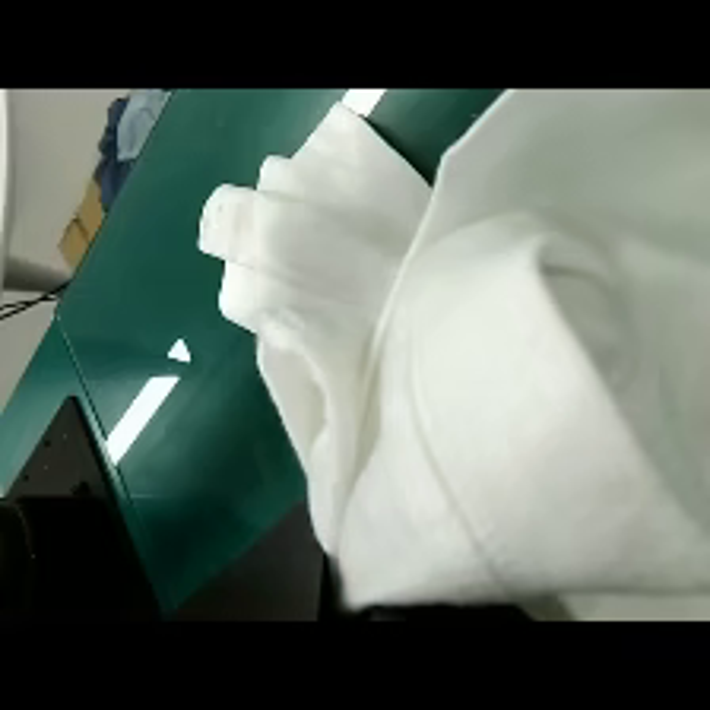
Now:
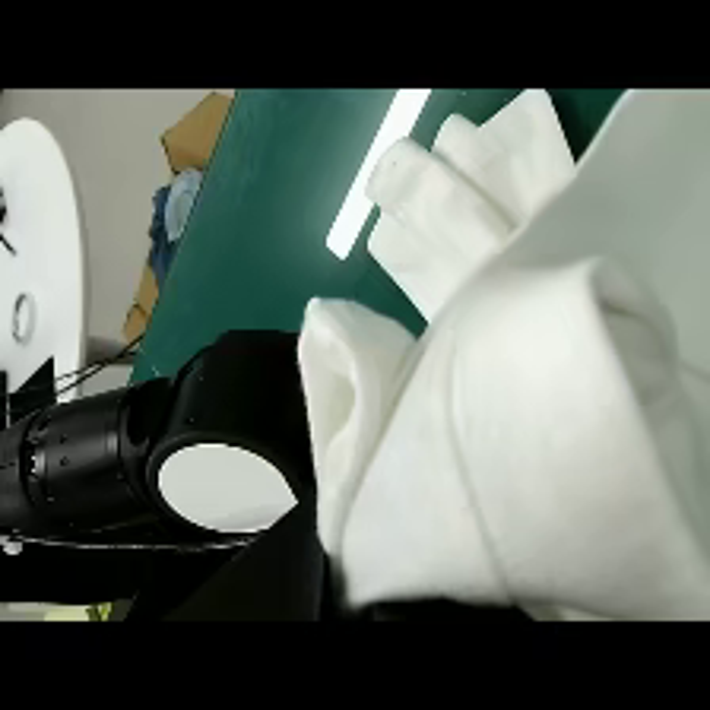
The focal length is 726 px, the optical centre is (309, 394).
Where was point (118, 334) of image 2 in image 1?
[52, 252]
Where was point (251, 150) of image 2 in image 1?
[210, 120]
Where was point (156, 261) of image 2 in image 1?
[104, 178]
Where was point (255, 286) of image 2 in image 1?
[193, 287]
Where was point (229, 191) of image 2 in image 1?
[178, 163]
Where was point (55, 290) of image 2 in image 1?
out of view
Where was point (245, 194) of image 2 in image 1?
[196, 172]
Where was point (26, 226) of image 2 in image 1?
out of view
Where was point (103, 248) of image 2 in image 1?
[46, 153]
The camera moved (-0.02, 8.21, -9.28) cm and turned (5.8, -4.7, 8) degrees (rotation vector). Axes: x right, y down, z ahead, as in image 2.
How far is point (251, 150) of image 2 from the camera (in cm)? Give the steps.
In image 1: (210, 120)
Lens distortion: small
Corrected for the turn = (210, 120) rotated by (-5.8, 4.7, -8) degrees = (242, 215)
Shift in y = 215 - 150 = 65 px
Pixels from centre = 215 - 394 = -179 px
Depth = (focal length * move down - pixels from centre * move ahead) / shift = (726 * 8.21 - (-179) * (-9.28)) / 65 = (5960.46 - 1661.12) / 65 = 4299.34 / 65 = 66.1 cm
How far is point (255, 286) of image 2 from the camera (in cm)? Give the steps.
In image 1: (193, 287)
Lens distortion: small
Corrected for the turn = (193, 287) rotated by (-5.8, 4.7, -8) degrees = (246, 374)
Shift in y = 374 - 286 = 88 px
Pixels from centre = 374 - 394 = -20 px
Depth = (focal length * move down - pixels from centre * move ahead) / shift = (726 * 8.21 - (-20) * (-9.28)) / 88 = (5960.46 - 185.6) / 88 = 5774.86 / 88 = 65.6 cm
